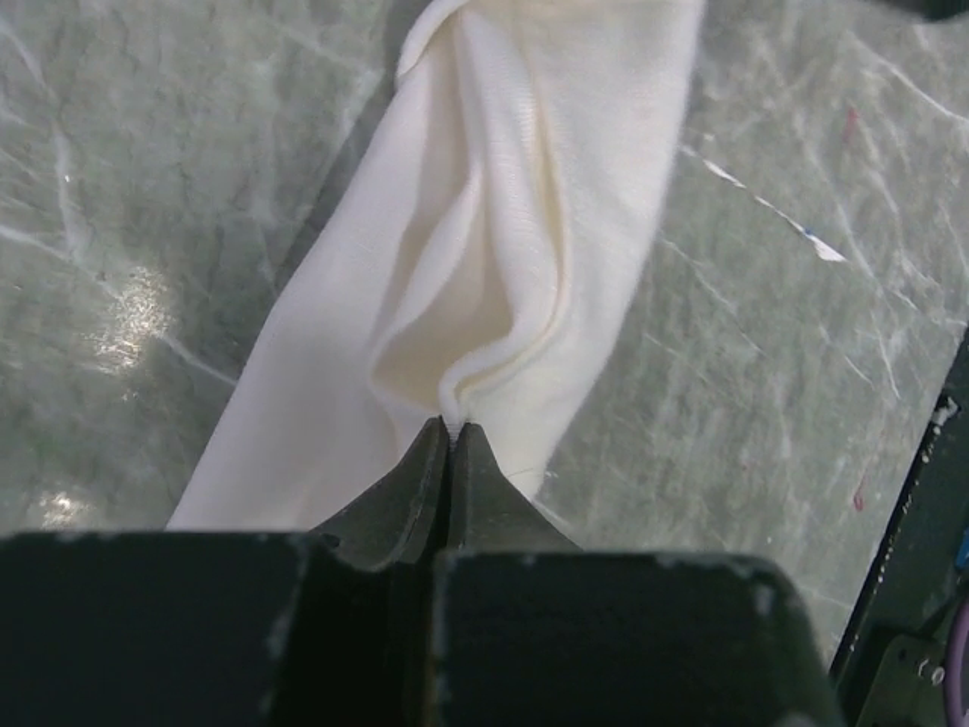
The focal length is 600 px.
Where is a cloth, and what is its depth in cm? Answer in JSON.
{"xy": [462, 291], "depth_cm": 16.4}
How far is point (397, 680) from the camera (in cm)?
6.6
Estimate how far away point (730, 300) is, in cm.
22.9
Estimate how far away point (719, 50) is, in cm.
20.8
